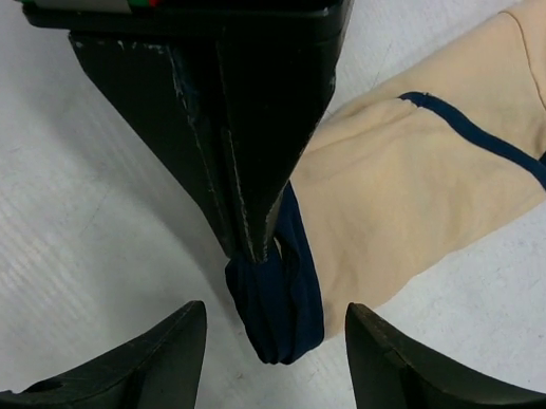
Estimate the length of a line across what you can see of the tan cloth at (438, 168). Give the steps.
Physical size ≈ 8.8 cm
Edge pixels: (384, 83), (481, 235)
Size in the image = √((481 − 384)² + (235 − 83)²) = 180 px
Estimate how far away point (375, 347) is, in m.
0.101
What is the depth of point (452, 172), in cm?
18.8
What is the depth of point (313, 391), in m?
0.200
